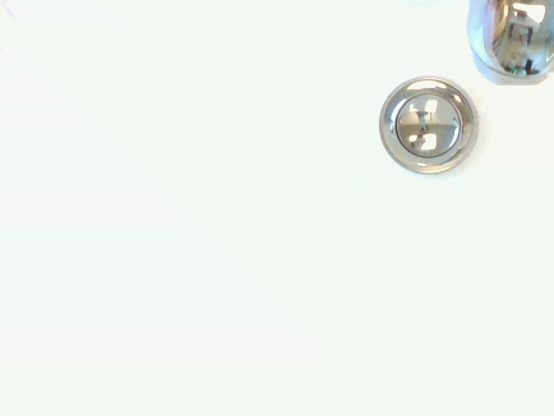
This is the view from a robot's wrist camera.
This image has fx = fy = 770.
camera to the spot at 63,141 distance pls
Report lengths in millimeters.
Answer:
That's 506 millimeters.
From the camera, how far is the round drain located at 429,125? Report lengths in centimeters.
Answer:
Approximately 47.8 centimeters.
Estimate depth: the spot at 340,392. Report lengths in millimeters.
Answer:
The camera is 486 millimeters from the spot at 340,392.
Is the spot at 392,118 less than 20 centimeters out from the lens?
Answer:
No.
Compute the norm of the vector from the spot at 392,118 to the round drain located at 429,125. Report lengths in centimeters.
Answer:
I'd say 2.3 centimeters.
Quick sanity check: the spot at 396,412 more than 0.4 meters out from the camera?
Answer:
Yes.
